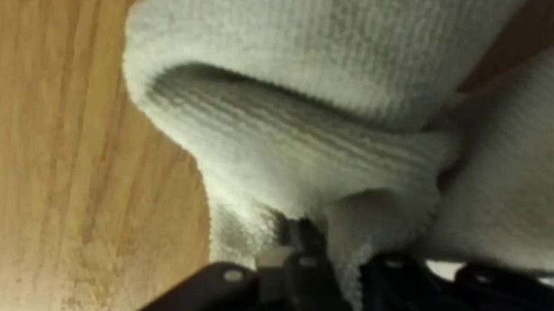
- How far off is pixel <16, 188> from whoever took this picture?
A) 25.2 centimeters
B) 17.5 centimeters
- B
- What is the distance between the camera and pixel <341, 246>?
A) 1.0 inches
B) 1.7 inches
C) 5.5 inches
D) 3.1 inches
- C
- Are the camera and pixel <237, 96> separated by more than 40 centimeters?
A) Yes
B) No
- B
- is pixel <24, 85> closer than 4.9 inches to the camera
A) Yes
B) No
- B
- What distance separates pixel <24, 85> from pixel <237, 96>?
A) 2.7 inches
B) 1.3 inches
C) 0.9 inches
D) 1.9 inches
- A
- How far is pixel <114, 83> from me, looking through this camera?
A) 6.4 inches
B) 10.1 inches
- A
